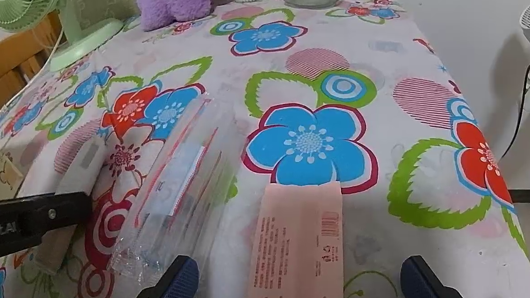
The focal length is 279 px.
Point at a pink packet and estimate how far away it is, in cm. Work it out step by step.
Location: (296, 281)
Edges: (248, 278), (343, 279)
Span in pixels = √((343 − 248)² + (279 − 278)²) = 95 px
Real span ≈ 3.9 cm
Depth = focal length × real span ÷ span in pixels = 279 × 3.9 ÷ 95 = 11.5 cm
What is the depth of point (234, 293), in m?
0.11
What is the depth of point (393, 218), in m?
0.13
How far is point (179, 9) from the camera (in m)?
0.32
